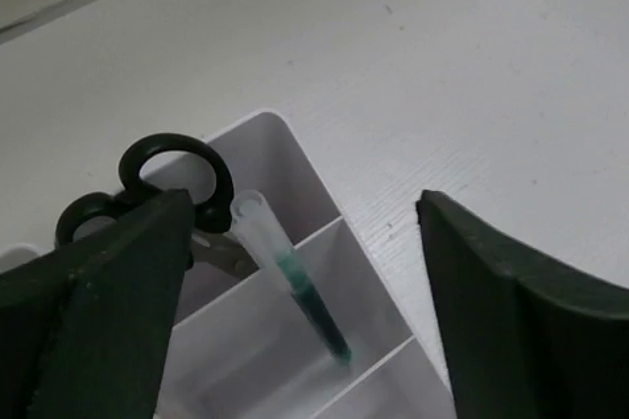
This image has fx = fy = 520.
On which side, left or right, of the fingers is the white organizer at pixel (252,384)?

left

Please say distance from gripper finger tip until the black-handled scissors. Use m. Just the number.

0.084

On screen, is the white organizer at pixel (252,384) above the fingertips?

no

